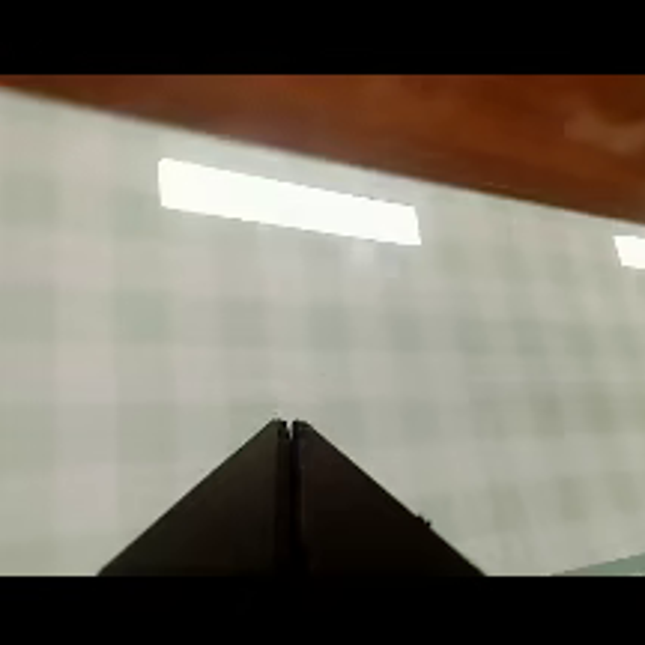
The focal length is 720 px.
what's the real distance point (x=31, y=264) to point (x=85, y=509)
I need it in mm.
Just about 158 mm.
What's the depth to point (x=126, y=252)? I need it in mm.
Estimated at 490 mm.
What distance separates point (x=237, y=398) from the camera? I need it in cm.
It's 50 cm away.
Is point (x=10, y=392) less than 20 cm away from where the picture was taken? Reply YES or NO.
NO
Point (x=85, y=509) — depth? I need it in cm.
Somewhere near 42 cm.
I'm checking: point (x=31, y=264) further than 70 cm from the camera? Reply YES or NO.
NO
